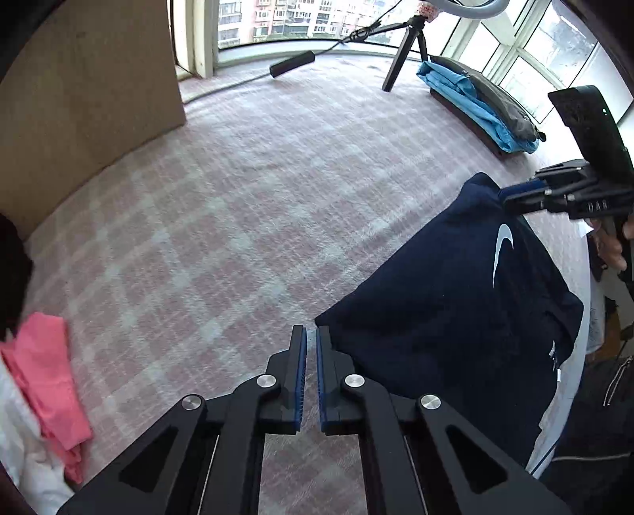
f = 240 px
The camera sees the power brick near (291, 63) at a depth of 9.7 inches.
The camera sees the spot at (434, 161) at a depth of 9.6 inches.
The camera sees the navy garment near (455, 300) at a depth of 6.1 inches.
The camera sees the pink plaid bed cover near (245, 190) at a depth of 7.0 inches.
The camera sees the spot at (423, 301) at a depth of 5.9 inches.
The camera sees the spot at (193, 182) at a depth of 6.8 inches.
